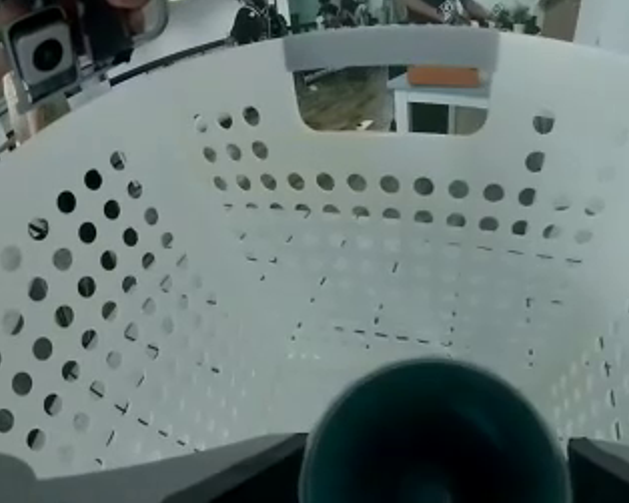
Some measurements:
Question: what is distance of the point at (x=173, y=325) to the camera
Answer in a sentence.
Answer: The point at (x=173, y=325) is at a depth of 19 centimeters.

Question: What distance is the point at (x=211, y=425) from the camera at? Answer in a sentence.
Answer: From the look of it, the point at (x=211, y=425) is 20 centimeters from the camera.

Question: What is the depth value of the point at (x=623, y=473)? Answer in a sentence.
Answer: Seen from the camera, the point at (x=623, y=473) lies at a depth of 3 centimeters.

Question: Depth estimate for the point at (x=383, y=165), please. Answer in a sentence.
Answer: The camera is separated from the point at (x=383, y=165) by 14 centimeters.

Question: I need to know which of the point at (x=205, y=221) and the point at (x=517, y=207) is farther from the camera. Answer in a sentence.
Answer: Measured from the camera, the farther of the point at (x=205, y=221) and the point at (x=517, y=207) is the point at (x=205, y=221).

